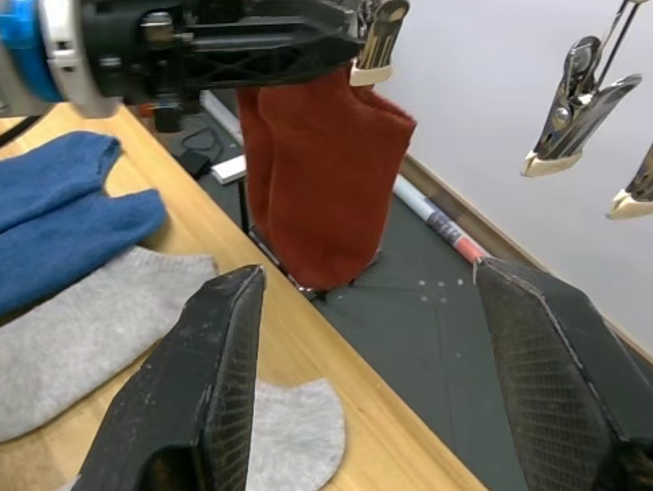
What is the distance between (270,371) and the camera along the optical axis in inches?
15.20

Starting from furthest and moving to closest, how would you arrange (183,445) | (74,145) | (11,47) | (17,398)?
(74,145) > (17,398) > (11,47) > (183,445)

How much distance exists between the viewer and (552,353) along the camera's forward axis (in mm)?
71

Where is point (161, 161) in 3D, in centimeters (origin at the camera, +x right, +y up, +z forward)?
(-16.4, 8.4, 52.8)

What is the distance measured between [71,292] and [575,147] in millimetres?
355

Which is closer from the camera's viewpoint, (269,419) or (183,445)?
(183,445)

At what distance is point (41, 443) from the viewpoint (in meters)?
0.337

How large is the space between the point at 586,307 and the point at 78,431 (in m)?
0.348

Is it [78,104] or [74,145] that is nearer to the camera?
[78,104]

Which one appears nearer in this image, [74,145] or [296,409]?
[296,409]

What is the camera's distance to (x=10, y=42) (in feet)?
0.692

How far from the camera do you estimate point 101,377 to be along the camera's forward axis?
0.357m

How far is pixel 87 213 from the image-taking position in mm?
459

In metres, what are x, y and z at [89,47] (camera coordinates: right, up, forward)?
(-0.096, 0.080, 0.210)

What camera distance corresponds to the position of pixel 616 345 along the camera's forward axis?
68 mm

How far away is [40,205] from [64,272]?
0.301ft

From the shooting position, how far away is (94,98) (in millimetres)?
229

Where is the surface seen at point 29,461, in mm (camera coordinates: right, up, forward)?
(-182, -132, 331)

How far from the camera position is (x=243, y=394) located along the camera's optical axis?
0.255 ft

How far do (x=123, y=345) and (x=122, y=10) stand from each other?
0.783 feet

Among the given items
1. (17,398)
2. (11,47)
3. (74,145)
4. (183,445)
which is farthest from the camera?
(74,145)

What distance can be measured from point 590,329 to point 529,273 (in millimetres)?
21

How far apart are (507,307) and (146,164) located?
0.491m
